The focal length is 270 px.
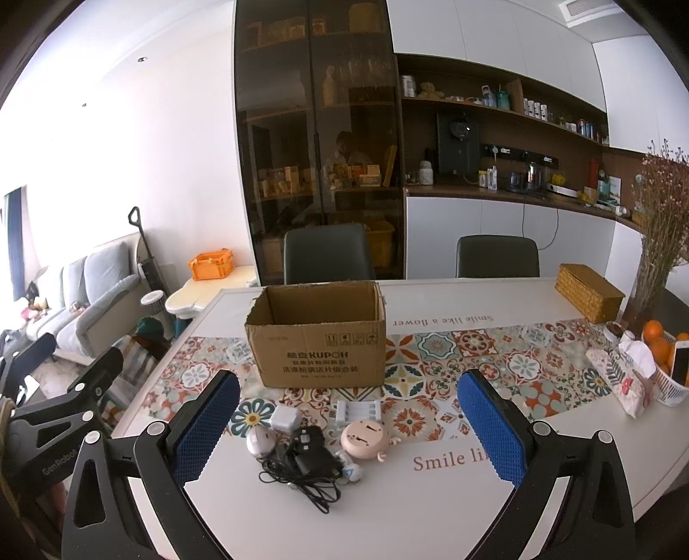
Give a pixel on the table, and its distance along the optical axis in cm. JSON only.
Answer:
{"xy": [388, 508], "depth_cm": 26.8}

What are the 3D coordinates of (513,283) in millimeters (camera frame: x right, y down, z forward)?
(579, -46, 804)

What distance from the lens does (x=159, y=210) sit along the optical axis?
1.641m

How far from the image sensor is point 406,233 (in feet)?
4.096

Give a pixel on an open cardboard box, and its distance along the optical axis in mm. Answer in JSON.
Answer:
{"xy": [319, 340], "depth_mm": 416}

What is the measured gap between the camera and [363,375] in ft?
1.497

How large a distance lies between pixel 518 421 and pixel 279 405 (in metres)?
0.414

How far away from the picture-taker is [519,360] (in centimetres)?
48.3

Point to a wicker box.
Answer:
[588, 292]

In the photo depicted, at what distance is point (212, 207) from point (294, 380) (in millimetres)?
1670

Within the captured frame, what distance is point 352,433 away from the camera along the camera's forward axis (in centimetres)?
35.4

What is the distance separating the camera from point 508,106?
106.6cm

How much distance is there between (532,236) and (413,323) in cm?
105.9

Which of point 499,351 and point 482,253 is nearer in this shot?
point 499,351

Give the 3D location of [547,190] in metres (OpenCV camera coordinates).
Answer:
(1.338, -0.712, 1.304)

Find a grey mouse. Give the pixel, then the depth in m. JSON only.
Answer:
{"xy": [261, 442], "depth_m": 0.346}

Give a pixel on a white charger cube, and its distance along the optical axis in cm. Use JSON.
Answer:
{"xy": [285, 418], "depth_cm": 38.8}

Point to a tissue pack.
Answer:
(620, 379)

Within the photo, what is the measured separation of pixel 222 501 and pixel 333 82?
1556 mm

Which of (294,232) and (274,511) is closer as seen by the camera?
(274,511)

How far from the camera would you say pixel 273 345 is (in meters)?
0.424

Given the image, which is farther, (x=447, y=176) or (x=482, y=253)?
(x=447, y=176)

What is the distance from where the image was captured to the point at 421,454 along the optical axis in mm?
341
